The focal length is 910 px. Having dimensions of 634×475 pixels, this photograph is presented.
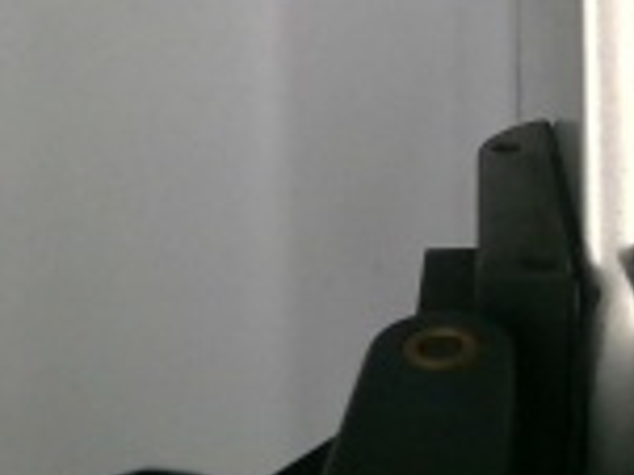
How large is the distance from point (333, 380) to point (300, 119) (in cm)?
6.6

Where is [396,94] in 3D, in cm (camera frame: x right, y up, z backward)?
(2.0, 3.6, -23.1)

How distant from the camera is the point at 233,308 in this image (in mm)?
245

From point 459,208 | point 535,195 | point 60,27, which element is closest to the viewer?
point 535,195

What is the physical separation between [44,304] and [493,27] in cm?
13.7

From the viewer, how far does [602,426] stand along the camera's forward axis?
0.079 meters

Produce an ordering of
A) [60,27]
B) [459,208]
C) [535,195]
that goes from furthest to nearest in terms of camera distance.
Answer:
[60,27], [459,208], [535,195]

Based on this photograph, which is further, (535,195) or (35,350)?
(35,350)

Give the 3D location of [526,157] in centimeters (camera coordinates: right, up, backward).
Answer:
(2.5, 0.9, -10.6)

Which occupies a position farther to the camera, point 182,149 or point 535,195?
point 182,149

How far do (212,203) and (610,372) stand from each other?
0.175 m

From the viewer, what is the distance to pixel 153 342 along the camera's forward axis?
0.251 m

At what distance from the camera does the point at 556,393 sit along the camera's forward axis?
0.078m

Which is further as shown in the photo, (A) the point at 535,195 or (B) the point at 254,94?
(B) the point at 254,94

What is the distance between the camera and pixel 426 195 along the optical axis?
0.755 feet

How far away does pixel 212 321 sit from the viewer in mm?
247

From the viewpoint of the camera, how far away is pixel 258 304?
0.243 meters

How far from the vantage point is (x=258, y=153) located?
0.241 metres

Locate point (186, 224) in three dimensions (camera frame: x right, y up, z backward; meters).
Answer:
(-0.032, 0.004, -0.247)

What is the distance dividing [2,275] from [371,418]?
0.212 m

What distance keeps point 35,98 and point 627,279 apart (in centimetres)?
20.7

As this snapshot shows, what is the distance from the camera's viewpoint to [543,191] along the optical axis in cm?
9.3

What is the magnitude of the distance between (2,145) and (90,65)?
0.103 feet
